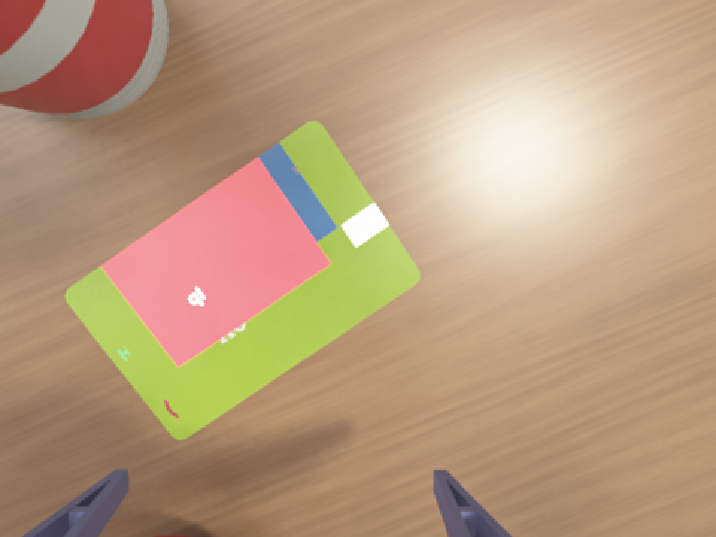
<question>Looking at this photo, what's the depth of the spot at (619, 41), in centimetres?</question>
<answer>16.5cm.</answer>
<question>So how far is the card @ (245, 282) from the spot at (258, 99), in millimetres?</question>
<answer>50mm.</answer>
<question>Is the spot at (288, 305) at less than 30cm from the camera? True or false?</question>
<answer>True.</answer>
